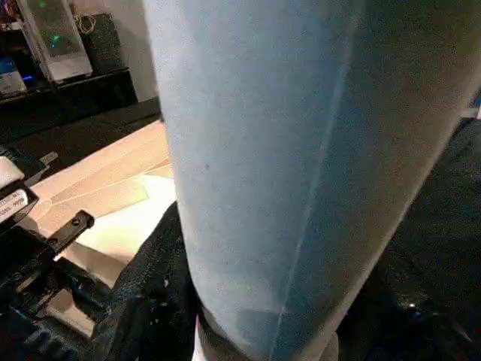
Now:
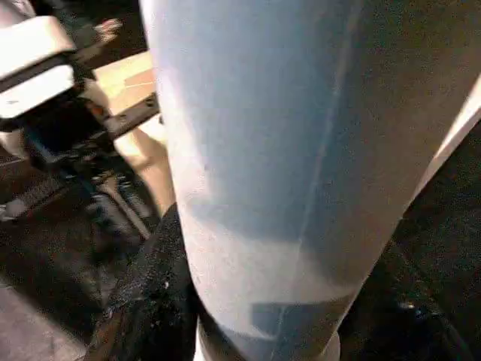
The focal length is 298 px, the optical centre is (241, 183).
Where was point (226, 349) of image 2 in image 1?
on the gripper
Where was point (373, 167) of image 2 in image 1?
on the gripper
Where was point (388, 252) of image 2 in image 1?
on the gripper
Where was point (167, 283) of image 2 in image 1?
on the gripper
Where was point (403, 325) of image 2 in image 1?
on the gripper
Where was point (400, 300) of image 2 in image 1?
on the gripper
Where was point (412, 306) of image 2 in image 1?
on the gripper
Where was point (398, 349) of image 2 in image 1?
on the gripper
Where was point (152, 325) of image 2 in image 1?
on the gripper
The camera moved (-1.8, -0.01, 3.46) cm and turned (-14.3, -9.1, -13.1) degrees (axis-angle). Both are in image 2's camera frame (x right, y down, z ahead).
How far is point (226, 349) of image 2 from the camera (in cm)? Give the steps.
Same point in image 1: it moves with the camera, so can't triangulate
Depth ≈ 8.1 cm
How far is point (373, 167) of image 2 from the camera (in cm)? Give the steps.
Same point in image 1: it moves with the camera, so can't triangulate
Depth ≈ 4.7 cm
